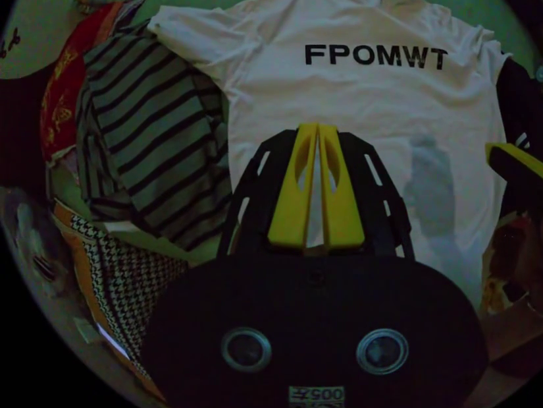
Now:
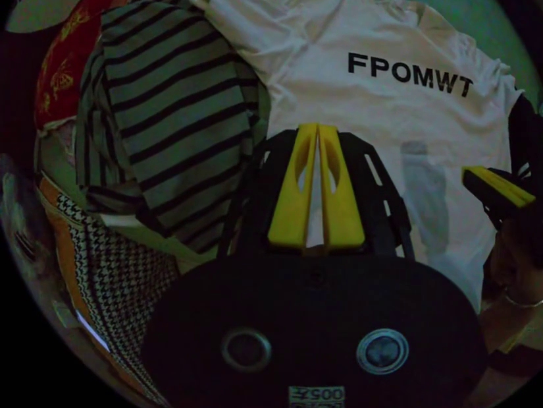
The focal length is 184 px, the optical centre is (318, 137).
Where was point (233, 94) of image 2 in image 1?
[192, 104]
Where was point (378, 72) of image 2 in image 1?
[338, 58]
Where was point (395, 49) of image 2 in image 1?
[355, 33]
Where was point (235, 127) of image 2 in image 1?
[198, 132]
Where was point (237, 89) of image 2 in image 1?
[195, 99]
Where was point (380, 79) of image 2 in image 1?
[340, 65]
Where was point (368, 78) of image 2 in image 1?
[327, 67]
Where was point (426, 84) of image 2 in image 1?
[393, 63]
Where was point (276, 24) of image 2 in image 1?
[230, 32]
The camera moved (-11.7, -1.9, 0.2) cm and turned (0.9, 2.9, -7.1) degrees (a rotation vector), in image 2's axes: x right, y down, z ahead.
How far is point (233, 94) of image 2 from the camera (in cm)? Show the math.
In image 1: (192, 104)
Lens distortion: too large to triangulate
Depth ≈ 33.6 cm
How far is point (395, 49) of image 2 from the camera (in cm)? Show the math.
In image 1: (355, 33)
Lens distortion: too large to triangulate
Depth ≈ 50.8 cm
